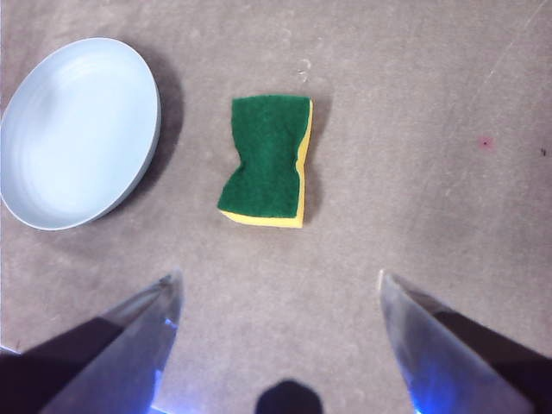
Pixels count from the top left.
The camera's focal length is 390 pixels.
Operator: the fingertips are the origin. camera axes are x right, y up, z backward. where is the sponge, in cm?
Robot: [-1.4, 6.6, -17.0]
